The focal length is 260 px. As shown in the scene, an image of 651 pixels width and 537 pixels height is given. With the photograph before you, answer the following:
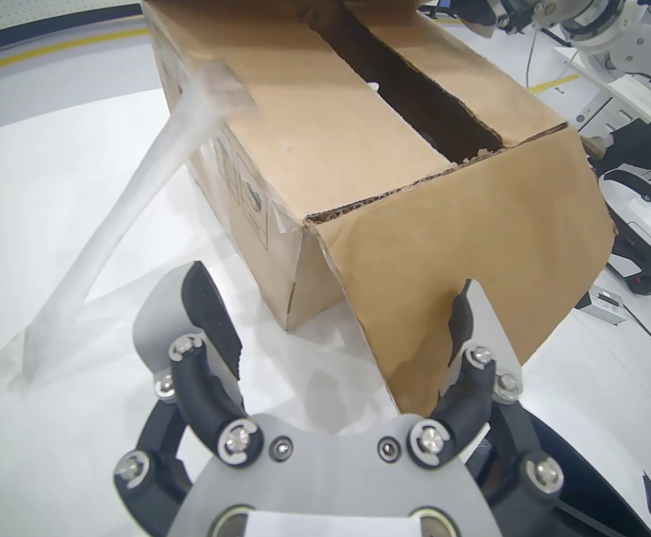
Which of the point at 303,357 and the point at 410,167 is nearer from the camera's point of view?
the point at 410,167

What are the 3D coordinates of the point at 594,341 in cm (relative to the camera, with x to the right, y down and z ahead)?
(131.5, 36.1, 112.1)

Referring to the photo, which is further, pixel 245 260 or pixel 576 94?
pixel 576 94

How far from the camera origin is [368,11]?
0.830 ft

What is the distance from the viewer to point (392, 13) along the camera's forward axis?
267 millimetres

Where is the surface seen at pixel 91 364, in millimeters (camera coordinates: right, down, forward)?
(-186, 76, 199)

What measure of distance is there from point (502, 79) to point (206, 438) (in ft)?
1.20

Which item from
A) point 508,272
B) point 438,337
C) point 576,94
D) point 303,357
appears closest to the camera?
point 438,337

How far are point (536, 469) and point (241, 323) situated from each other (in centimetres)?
22.0

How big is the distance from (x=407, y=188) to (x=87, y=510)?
28.7 cm

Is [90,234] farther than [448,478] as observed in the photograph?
Yes

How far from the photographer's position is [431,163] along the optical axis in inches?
5.80

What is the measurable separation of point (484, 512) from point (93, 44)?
2357mm

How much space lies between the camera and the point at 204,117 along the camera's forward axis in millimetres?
125

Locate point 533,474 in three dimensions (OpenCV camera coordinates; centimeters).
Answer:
(5.2, 5.2, 5.7)

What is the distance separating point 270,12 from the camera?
19.4cm

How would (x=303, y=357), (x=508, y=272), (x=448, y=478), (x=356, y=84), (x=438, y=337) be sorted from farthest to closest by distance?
(x=303, y=357) > (x=356, y=84) > (x=508, y=272) > (x=438, y=337) > (x=448, y=478)

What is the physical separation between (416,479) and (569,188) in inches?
9.60

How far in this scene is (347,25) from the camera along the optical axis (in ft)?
0.86

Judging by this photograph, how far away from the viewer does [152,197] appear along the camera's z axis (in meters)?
0.14

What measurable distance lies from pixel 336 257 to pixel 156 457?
0.08m

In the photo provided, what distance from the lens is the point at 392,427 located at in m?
0.06

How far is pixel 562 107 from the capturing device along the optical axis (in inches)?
100.53
